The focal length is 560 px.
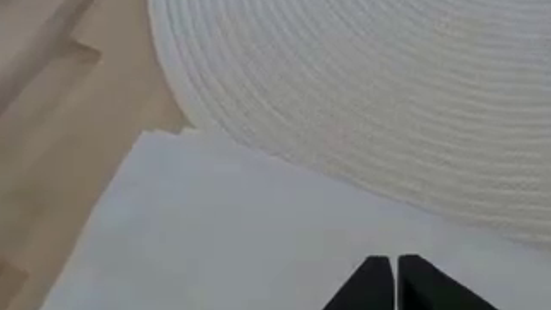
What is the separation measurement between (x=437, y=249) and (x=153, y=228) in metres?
0.11

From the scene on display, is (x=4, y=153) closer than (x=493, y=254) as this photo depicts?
No

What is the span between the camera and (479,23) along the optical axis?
24.3 cm

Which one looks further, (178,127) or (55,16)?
(55,16)

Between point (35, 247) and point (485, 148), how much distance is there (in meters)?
0.18

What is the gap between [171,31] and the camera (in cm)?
27.9

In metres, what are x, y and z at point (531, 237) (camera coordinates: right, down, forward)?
(0.092, 0.029, 0.190)

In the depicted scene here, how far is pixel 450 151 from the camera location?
21.3 cm

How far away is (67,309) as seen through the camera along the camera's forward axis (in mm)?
211

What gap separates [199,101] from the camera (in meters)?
0.25

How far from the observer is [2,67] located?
0.951 feet

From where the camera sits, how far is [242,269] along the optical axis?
0.21m

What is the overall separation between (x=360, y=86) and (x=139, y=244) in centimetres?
11.1

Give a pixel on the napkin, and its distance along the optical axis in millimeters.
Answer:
[206, 286], 204 millimeters

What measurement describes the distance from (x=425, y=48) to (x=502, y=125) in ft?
0.16

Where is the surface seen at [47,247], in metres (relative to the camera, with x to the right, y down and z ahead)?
(-0.092, 0.038, 0.231)

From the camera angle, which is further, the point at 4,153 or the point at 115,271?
the point at 4,153

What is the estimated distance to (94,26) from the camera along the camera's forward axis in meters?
0.29
